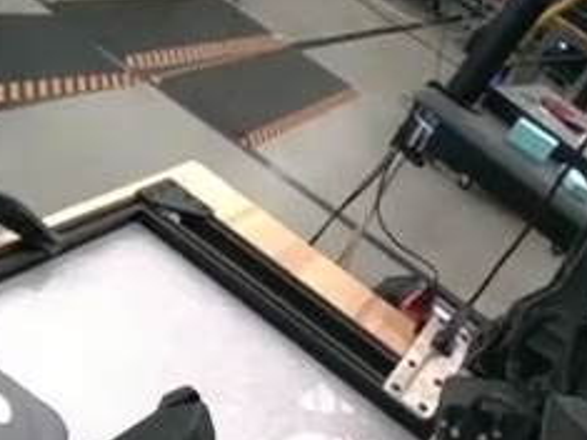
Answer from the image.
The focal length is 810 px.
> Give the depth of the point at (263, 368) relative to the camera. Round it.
0.7 meters.
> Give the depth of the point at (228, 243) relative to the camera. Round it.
0.8 meters.
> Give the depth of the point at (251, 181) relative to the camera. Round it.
2.8 meters.
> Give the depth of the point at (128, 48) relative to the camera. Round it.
3.3 meters.
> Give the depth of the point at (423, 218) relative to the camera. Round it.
3.2 meters.
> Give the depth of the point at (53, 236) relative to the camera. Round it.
0.7 meters.
